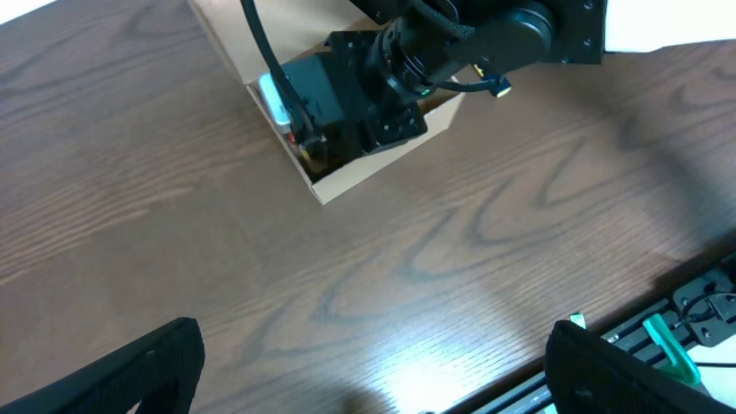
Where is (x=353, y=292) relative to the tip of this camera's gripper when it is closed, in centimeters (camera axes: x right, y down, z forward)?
(-2.0, 7.0, 35.7)

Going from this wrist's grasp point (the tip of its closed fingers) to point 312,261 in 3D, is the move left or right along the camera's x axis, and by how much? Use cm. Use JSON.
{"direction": "left", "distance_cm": 7.1}

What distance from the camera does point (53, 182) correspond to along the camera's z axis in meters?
0.48

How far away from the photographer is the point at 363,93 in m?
0.30

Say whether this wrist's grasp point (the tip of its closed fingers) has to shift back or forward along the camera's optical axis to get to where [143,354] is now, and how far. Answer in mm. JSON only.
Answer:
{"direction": "back", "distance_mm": 21}

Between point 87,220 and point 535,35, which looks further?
point 87,220

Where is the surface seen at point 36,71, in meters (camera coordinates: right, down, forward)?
(-0.461, -0.187, 0.510)

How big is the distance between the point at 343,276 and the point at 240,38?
0.974ft

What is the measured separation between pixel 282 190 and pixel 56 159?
30.4cm

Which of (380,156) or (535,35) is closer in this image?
(535,35)

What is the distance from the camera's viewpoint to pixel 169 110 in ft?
1.63

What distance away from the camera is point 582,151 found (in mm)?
482

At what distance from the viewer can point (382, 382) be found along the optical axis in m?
0.43

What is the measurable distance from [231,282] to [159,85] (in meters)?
0.29

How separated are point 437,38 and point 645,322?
1.321ft

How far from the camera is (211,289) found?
455 millimetres

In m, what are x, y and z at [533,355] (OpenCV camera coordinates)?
(0.191, 0.175, 0.437)

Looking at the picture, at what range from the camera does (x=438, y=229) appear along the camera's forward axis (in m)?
0.47

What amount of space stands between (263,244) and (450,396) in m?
0.28

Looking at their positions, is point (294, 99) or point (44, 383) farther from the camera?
point (44, 383)

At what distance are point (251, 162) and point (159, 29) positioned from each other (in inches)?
9.55

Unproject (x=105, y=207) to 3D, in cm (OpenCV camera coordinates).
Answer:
(-34.0, 0.1, 47.4)

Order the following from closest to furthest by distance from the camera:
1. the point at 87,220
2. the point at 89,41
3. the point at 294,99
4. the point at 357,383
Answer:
the point at 294,99
the point at 357,383
the point at 87,220
the point at 89,41

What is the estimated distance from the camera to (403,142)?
325 mm

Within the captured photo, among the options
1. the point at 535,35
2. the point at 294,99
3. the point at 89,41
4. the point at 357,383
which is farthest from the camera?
the point at 89,41

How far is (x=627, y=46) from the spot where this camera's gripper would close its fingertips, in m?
0.18

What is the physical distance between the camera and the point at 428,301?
1.474 feet
